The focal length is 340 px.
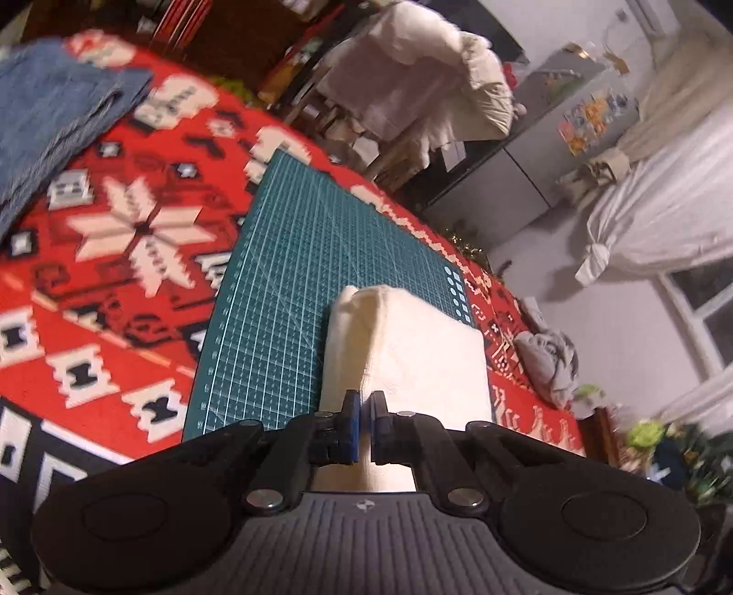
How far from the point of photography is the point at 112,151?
0.17 m

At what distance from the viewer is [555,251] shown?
61.92 inches

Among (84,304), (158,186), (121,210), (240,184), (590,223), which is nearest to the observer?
(84,304)

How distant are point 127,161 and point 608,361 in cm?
156.4

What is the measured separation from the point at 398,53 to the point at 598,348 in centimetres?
133.5

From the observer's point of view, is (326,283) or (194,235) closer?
(194,235)

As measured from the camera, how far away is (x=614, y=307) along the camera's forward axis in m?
1.21

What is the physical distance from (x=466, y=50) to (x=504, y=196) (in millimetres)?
1105

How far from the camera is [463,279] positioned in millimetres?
455

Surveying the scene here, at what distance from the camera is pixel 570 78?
1.15 meters

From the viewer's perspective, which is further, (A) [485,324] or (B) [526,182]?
(B) [526,182]

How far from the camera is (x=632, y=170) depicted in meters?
1.17

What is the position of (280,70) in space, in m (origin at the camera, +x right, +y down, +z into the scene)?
(-0.387, -1.135, 1.209)

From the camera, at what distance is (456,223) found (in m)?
1.74

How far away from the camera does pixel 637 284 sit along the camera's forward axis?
1.14 m

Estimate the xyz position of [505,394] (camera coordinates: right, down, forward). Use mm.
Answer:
(165, 88, 374)

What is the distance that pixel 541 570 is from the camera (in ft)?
0.12

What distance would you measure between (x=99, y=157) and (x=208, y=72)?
1.56 meters

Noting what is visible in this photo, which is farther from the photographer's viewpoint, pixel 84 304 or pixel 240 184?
pixel 240 184

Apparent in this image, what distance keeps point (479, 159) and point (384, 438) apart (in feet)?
5.50

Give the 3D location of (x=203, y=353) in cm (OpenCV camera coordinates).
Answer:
(-8.5, 1.8, 16.5)

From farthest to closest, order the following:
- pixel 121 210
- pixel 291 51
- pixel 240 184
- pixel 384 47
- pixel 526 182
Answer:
pixel 526 182 > pixel 291 51 > pixel 384 47 > pixel 240 184 > pixel 121 210
